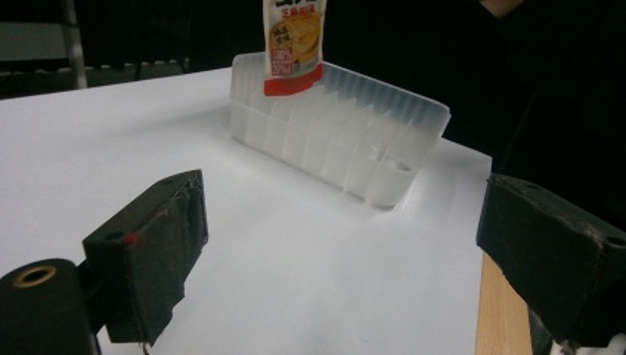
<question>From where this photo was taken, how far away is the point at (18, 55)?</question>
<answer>Its depth is about 52.6 inches.</answer>
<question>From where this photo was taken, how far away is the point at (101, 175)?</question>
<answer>Its depth is about 10.9 inches.</answer>
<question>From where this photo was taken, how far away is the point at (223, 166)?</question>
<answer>Its depth is about 13.1 inches.</answer>
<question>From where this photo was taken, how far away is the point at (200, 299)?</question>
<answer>Its depth is about 7.9 inches.</answer>
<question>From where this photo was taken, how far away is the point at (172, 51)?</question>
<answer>Its depth is about 93.4 inches.</answer>
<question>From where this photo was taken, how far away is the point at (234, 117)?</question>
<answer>Its depth is about 14.4 inches.</answer>
